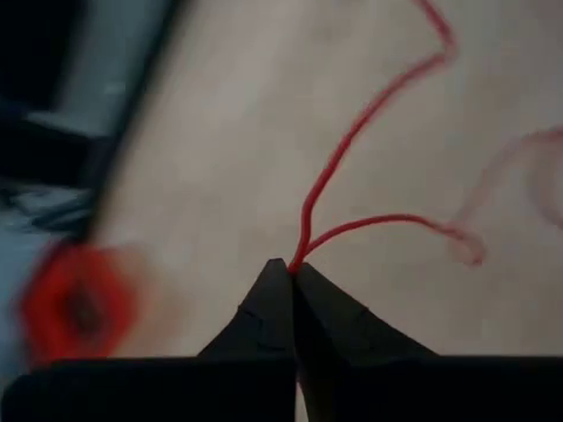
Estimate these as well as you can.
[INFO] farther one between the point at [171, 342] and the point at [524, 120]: the point at [171, 342]
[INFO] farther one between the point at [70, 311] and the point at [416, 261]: the point at [70, 311]
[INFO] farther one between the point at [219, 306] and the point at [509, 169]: the point at [219, 306]
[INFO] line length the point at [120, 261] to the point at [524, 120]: 0.356 m
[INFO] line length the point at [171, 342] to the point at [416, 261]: 0.222 m
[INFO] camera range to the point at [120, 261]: 0.377 m
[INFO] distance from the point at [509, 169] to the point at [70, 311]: 0.388 m
